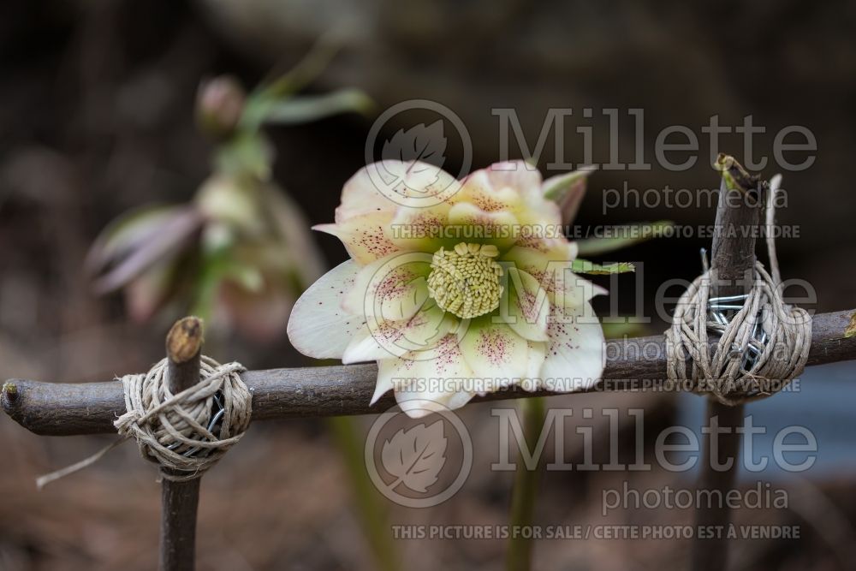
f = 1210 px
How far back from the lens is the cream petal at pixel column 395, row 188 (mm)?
250 mm, roughly.

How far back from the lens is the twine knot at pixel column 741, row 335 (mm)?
258 mm, roughly.

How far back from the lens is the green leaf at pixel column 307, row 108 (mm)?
377 mm, roughly.

